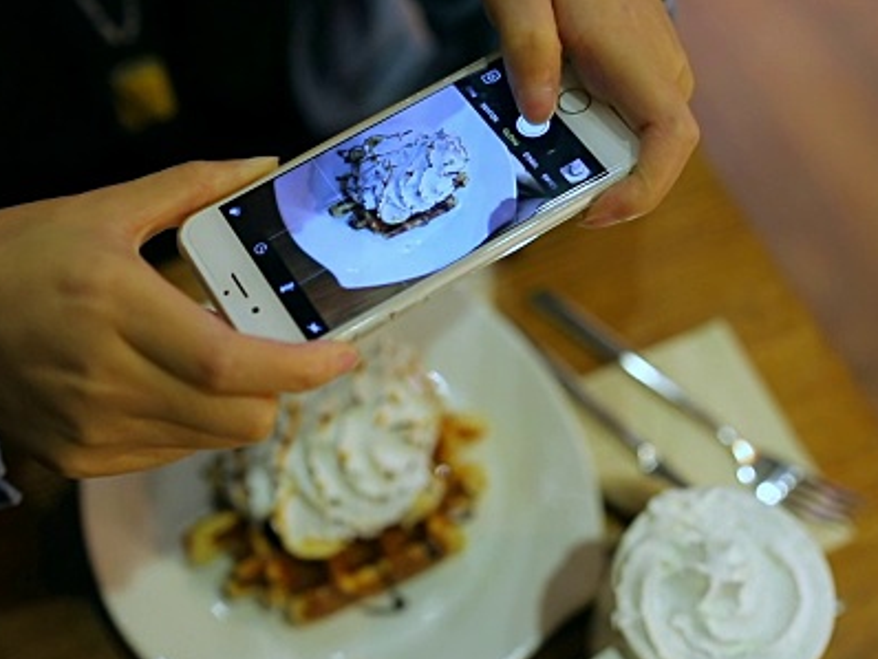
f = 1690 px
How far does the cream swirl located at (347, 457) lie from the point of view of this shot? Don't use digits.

fifty-nine centimetres

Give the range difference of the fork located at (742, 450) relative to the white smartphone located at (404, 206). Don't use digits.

ten centimetres

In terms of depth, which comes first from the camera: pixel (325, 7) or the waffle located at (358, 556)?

the waffle located at (358, 556)

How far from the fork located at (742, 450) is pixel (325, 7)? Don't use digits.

twenty-eight centimetres

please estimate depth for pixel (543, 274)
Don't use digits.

seventy centimetres

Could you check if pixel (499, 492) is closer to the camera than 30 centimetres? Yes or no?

no

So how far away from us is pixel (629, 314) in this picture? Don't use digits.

sixty-nine centimetres

